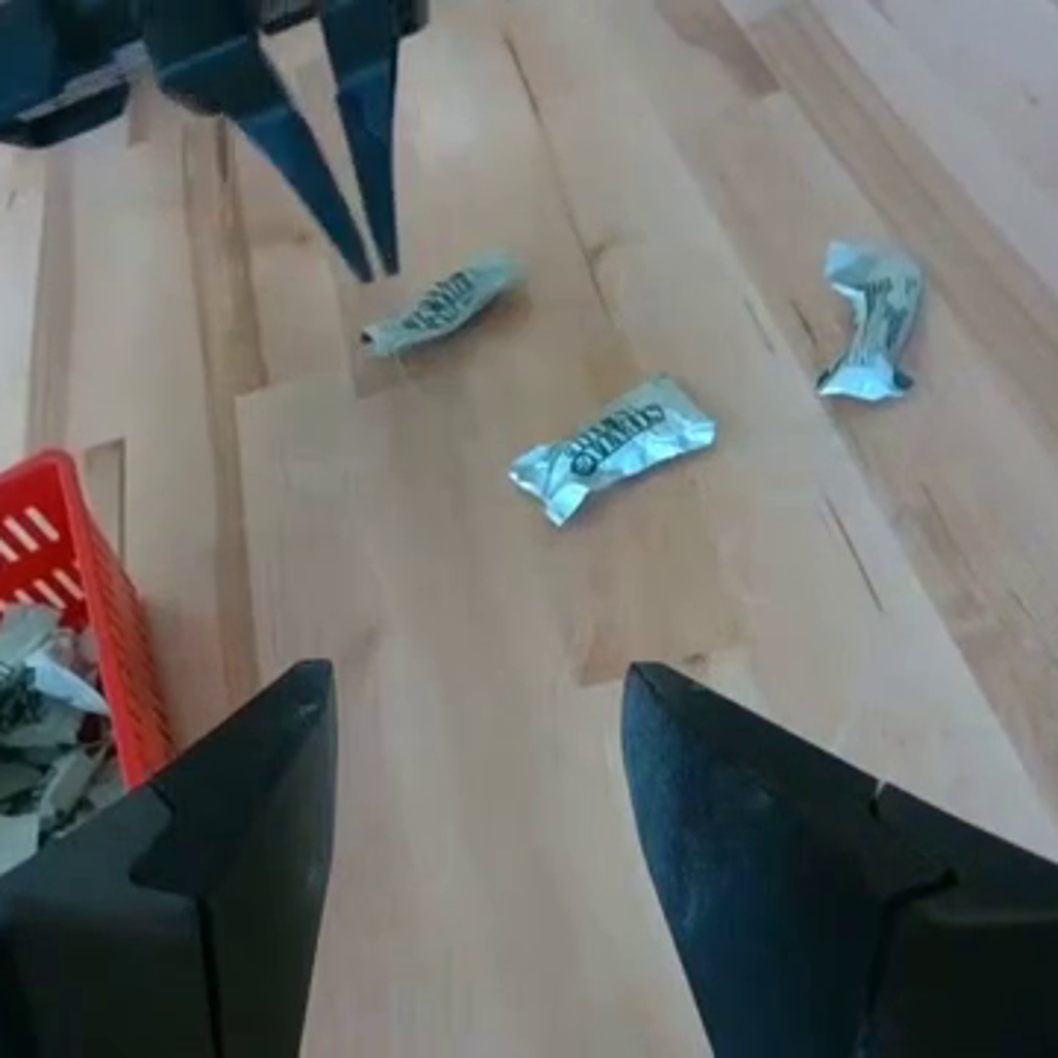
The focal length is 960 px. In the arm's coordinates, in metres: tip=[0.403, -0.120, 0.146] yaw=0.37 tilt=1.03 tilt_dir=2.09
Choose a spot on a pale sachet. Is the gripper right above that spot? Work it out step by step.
Pale sachet: pixel (436, 301)
Where the gripper would land: (593, 978)
Error right in the picture ≈ -0.023 m
Error up in the picture ≈ 0.211 m
Picture right, in the arm's axes = (cos(yaw), sin(yaw)) = (cos(0.37), sin(0.37)) = (0.932, 0.362)
Picture up, in the arm's axes = (-sin(yaw), cos(yaw)) = (-0.362, 0.932)
Move = error right × picture right + error up × picture up = -0.023 × (0.932, 0.362) + 0.211 × (-0.362, 0.932) = (-0.098, 0.188) m
New position = tip + move = (0.403, -0.120) + (-0.098, 0.188) = (0.305, 0.068) m
Length of the move = √((-0.098)² + 0.188²) = 0.212 m
Lined up (within 0.02 m)? 0.212 ≥ 0.02, so no
